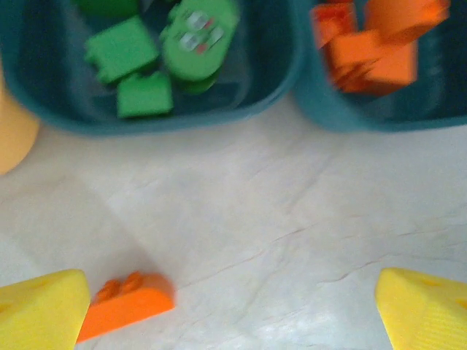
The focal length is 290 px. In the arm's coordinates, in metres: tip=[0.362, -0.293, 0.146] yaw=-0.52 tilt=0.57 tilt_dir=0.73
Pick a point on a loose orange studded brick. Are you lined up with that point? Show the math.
Loose orange studded brick: pixel (128, 302)
Where the gripper would land: (197, 237)
Error right in the image ≈ -0.045 m
Error up in the image ≈ -0.035 m
Image right, in the arm's axes = (cos(yaw), sin(yaw)) = (cos(-0.52), sin(-0.52)) = (0.868, -0.497)
Image up, in the arm's axes = (-sin(yaw), cos(yaw)) = (0.497, 0.868)
Move = error right × image right + error up × image up = -0.045 × (0.868, -0.497) + (-0.035) × (0.497, 0.868) = (-0.056, -0.008) m
Goal = tip + move = (0.362, -0.293) + (-0.056, -0.008) = (0.306, -0.301) m
Distance to move = √((-0.056)² + (-0.008)²) = 0.057 m
Lined up (within 0.02 m)? 0.057 ≥ 0.02, so no
